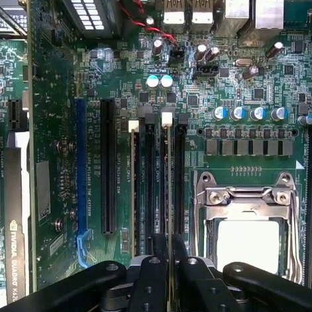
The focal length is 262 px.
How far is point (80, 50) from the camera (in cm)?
17.7
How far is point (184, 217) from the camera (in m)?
0.181
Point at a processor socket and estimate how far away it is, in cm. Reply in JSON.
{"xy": [248, 232], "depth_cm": 17.7}
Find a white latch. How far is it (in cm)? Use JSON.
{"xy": [132, 127], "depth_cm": 16.0}
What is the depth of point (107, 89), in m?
0.179
